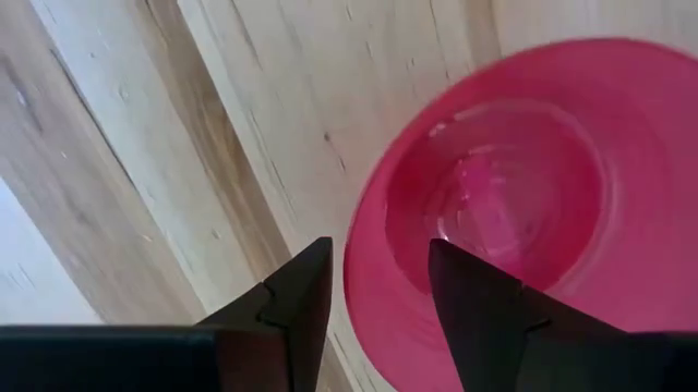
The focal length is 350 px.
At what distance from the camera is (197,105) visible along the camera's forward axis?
12.8 centimetres

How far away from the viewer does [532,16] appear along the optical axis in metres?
0.122

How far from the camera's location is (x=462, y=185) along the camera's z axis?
0.456 ft

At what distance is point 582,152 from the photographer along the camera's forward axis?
0.135 m

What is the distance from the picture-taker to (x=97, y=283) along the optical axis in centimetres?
14.8

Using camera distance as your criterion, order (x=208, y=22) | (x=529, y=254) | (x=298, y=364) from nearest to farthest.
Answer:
(x=298, y=364), (x=208, y=22), (x=529, y=254)

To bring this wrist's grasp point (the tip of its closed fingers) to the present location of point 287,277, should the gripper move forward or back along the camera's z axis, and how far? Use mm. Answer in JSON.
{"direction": "back", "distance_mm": 32}

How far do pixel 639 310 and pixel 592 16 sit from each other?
0.121m

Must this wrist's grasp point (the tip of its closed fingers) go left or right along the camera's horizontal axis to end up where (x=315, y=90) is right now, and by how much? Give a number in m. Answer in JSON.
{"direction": "left", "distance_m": 0.023}

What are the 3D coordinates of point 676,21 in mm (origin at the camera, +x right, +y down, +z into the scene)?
(115, -63, 124)

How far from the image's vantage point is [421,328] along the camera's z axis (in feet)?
0.510

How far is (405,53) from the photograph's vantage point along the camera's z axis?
0.409ft

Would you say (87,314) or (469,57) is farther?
(87,314)

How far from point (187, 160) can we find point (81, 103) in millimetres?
41

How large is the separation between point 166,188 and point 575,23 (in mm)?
162

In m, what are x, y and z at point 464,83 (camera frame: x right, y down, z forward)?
(0.041, -0.042, 0.128)

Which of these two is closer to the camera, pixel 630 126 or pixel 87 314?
pixel 630 126

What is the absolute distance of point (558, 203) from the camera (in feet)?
0.463

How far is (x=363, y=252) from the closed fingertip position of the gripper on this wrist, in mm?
37

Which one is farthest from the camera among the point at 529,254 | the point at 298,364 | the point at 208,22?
the point at 529,254

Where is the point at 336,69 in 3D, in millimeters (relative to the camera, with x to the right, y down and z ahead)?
(-5, -47, 126)

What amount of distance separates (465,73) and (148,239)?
13.9cm

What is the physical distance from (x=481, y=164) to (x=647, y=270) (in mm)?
85

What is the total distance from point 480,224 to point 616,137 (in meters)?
0.060

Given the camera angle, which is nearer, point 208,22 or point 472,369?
point 472,369

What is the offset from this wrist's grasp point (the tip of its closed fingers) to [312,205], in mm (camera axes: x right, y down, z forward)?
(-26, -17, 31)

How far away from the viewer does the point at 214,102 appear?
12.8cm
